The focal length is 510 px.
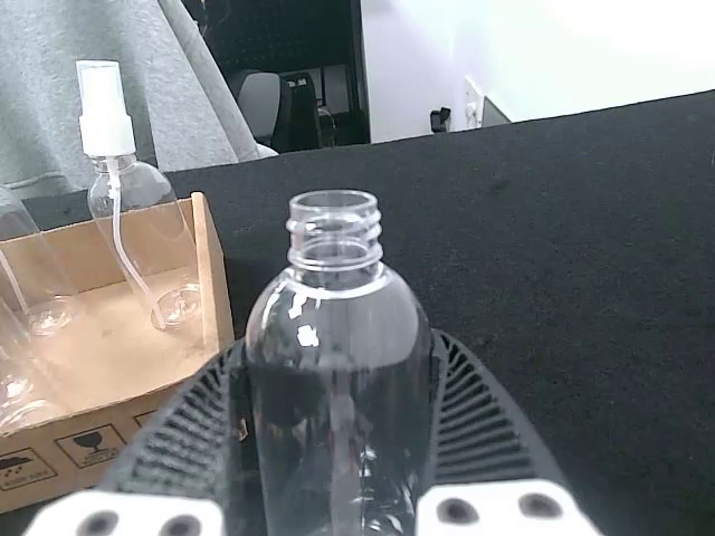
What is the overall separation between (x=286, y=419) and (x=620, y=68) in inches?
30.87

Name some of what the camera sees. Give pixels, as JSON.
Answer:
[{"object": "clear bottle", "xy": [336, 290]}]

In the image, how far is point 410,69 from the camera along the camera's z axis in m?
1.208

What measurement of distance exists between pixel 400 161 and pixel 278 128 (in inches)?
13.79

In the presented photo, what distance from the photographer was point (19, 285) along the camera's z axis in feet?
0.995

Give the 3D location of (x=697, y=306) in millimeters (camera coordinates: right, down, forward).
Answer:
(174, 23, 255)

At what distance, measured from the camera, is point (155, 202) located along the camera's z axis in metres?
0.257

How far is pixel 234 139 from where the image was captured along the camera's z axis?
52.5 centimetres

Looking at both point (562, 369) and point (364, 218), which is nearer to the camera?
point (364, 218)

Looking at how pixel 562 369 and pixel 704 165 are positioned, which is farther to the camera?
pixel 704 165

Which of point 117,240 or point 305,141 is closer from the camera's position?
point 117,240

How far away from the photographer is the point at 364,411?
10.8cm

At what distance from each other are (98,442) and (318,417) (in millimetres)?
153

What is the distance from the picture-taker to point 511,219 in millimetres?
324

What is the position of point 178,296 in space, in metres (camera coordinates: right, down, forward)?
(-0.101, 0.020, 0.297)

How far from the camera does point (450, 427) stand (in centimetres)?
9.5

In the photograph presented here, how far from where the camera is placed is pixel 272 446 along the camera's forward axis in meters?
0.114

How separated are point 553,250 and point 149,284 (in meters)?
0.233
